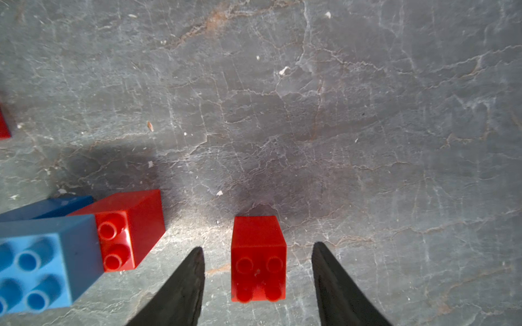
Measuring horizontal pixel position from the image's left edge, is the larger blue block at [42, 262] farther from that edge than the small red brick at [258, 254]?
no
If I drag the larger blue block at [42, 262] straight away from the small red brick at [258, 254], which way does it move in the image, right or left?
left
